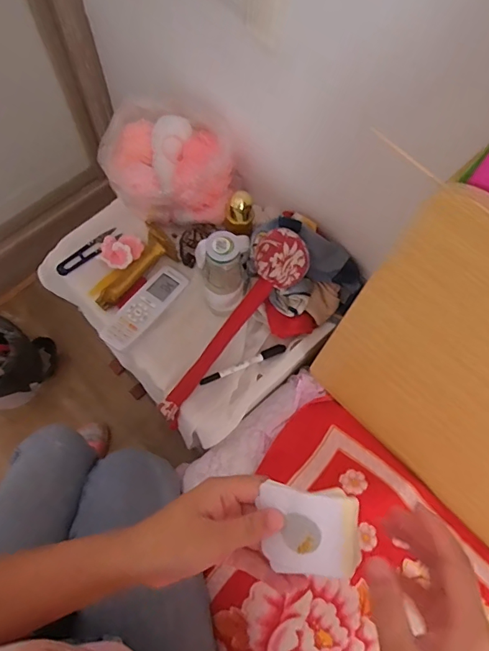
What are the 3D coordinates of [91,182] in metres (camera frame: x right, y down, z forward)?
(-0.401, -0.373, 1.199)

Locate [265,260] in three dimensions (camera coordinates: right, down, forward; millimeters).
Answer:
(28, -87, 615)

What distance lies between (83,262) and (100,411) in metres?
0.561

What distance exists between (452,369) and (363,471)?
0.726 feet

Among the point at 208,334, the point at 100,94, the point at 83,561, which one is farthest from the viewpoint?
the point at 100,94

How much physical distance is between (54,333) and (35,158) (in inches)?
19.16

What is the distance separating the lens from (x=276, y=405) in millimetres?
708

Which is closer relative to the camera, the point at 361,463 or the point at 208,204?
the point at 361,463

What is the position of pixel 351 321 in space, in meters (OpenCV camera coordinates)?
(0.123, -0.004, 0.517)

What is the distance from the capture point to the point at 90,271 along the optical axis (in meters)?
0.750

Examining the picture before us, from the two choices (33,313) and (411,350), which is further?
(33,313)

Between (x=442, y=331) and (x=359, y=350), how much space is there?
5.31 inches

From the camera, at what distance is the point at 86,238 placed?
774mm

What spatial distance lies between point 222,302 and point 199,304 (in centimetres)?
5.5

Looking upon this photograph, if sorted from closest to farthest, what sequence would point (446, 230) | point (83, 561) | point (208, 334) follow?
point (83, 561) → point (446, 230) → point (208, 334)

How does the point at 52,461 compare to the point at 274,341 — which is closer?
the point at 52,461

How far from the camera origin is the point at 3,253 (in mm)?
1114

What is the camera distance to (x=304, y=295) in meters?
0.679

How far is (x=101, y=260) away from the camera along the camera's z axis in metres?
0.750

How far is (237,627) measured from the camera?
0.557m

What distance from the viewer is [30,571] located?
12.29 inches

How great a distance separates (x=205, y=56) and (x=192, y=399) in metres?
0.480

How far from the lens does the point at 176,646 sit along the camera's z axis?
51.3 centimetres
